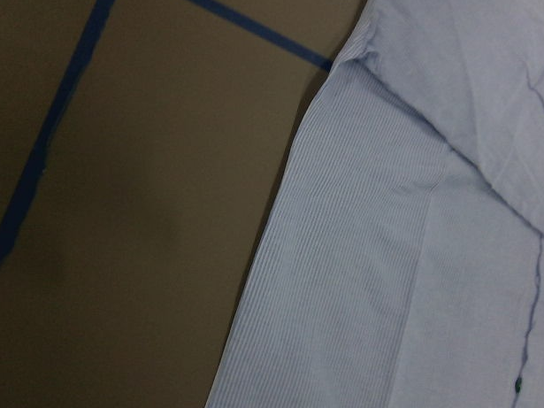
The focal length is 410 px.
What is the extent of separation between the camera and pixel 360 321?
0.30 m

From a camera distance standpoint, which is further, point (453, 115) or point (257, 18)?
point (453, 115)

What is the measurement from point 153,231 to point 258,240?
0.223 ft

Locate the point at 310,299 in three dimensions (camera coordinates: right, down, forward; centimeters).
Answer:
(2.7, 6.6, 28.3)

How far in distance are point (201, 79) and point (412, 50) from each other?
0.594 feet

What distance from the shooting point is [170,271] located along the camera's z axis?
0.25 m

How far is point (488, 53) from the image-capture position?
376 mm

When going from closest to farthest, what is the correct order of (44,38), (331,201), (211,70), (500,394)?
(44,38) → (211,70) → (331,201) → (500,394)

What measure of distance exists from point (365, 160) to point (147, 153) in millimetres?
159

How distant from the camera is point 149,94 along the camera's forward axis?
0.833ft

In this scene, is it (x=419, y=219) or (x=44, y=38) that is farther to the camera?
(x=419, y=219)

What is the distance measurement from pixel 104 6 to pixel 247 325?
0.706ft

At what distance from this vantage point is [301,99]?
0.972 ft

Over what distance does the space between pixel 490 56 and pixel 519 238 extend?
16.8 centimetres

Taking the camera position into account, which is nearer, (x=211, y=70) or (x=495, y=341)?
(x=211, y=70)

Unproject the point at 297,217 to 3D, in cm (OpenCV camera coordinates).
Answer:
(1.8, 0.9, 28.5)

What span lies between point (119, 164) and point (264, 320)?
133 millimetres

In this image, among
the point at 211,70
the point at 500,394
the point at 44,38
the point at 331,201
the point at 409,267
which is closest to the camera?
the point at 44,38

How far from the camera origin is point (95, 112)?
0.24 meters

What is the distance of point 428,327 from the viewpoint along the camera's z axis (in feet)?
1.05

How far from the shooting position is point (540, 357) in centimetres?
36.6

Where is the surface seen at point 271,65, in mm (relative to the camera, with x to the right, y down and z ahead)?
(-1, -98, 290)

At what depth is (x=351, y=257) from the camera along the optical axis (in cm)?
29.9
